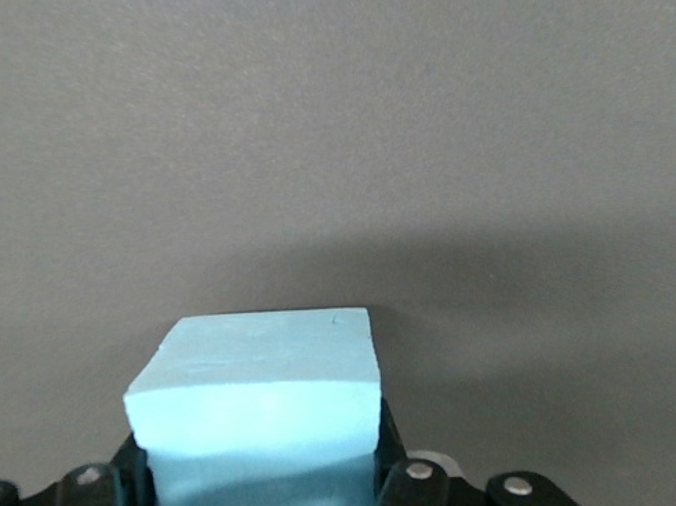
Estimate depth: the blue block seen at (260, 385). 0.125 meters.
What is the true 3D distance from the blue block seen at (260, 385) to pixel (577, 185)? 0.130 meters.
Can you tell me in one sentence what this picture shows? A pale blue block sits between the black jaws of a gripper, in front of a plain grey surface.
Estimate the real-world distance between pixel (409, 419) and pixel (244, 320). 0.072 meters.
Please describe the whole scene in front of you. My black gripper, which has round silver fasteners on it, is at the bottom of the view with a light blue block between its jaws. Behind it is a plain grey surface with soft shadows to the right of the block. Nothing else is clearly visible.
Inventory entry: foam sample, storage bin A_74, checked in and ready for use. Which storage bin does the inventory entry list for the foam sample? The foam sample is listed in storage bin A_74.
